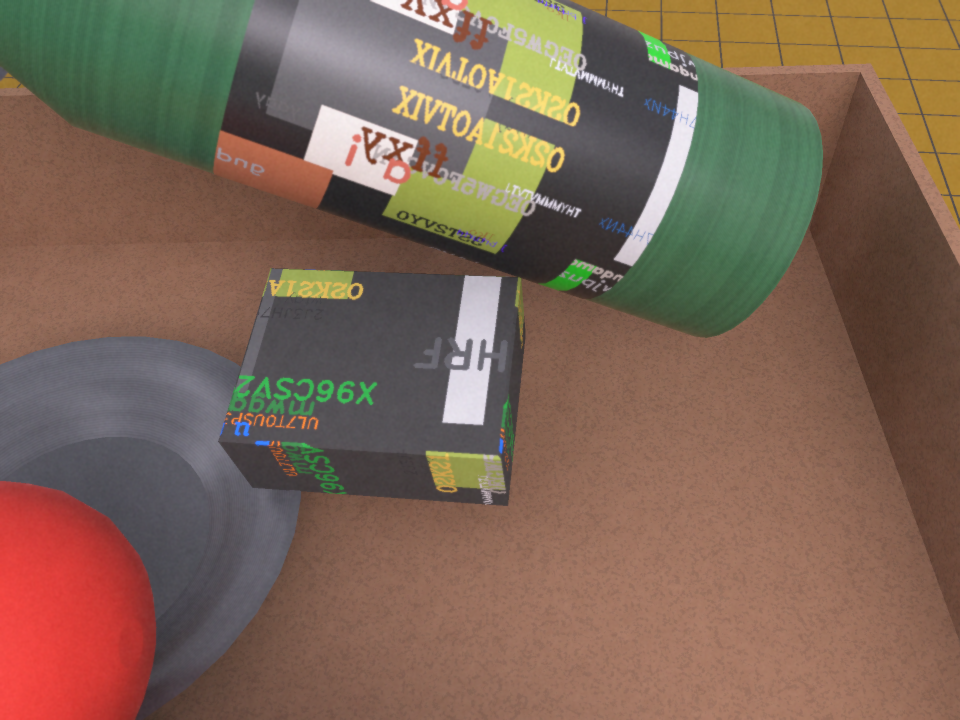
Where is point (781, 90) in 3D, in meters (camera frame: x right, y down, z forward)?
(0.108, -0.097, 0.313)

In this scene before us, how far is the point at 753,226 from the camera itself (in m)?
0.230

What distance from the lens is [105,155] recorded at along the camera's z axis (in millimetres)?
337

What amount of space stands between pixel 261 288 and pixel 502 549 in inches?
5.98

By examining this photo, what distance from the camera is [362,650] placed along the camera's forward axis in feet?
0.822

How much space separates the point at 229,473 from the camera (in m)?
0.282

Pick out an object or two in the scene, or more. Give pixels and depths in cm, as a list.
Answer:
- box (381, 386): 24.4 cm

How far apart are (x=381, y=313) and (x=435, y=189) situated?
0.173 ft

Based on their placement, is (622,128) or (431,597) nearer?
(622,128)

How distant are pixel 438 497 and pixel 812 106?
198 millimetres

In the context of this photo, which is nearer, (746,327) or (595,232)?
(595,232)

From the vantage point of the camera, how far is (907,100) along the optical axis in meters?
0.424

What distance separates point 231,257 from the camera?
36.3cm

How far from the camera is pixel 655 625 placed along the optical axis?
0.252m

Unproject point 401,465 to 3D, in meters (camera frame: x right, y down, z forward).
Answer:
(-0.022, 0.029, 0.239)

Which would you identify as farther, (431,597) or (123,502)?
(123,502)

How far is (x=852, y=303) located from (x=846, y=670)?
0.445 ft

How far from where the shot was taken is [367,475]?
24.8 centimetres
